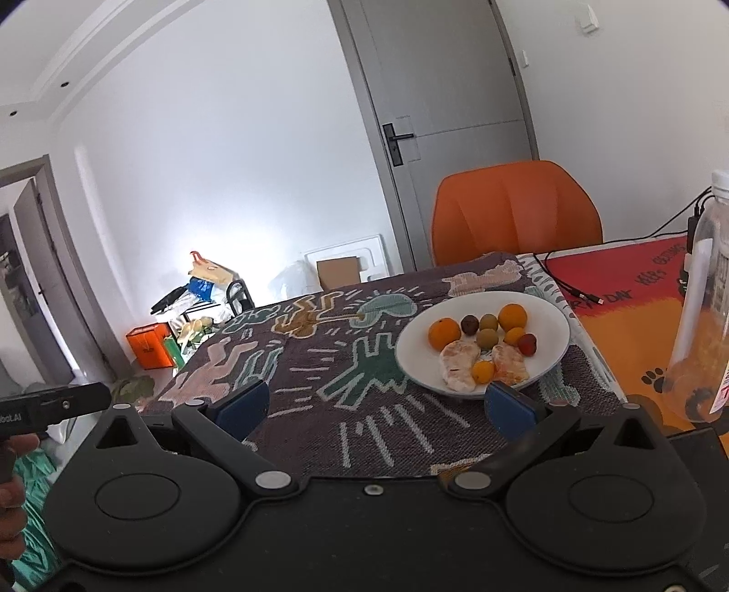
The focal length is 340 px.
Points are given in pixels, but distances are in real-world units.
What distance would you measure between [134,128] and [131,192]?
1.533 feet

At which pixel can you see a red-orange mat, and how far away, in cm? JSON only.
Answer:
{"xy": [638, 292], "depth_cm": 41.4}

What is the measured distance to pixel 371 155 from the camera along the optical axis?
1694mm

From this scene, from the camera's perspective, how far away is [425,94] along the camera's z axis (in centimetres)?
152.1

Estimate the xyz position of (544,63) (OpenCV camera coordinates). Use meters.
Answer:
(0.747, -1.057, 1.086)

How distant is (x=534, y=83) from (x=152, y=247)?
8.490 feet

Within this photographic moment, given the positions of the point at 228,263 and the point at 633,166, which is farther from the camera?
the point at 228,263

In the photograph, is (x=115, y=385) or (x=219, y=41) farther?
(x=115, y=385)

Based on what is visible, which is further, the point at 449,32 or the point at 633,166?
the point at 449,32

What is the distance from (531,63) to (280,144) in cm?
140.0

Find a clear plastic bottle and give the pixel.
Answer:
(702, 319)

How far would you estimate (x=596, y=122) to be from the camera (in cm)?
90.0

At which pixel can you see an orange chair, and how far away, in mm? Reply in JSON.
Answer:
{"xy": [515, 214], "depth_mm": 861}

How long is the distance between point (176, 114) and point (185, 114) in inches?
3.02

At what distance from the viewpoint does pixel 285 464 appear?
1.046 ft

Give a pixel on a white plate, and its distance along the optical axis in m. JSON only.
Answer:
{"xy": [554, 319], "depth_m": 0.364}

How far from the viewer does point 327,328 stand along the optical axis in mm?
571

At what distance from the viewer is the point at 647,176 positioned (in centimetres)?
72.0

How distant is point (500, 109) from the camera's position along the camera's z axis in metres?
1.509

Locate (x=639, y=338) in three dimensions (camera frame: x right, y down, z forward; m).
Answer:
(0.334, 0.046, 0.334)

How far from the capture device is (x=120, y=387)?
7.125ft
